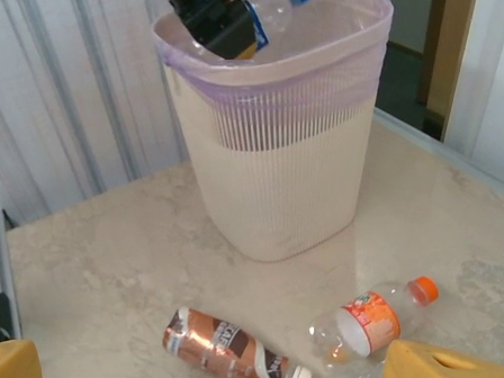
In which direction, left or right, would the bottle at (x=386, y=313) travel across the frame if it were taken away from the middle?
right
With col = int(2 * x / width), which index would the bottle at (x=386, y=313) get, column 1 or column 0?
column 1
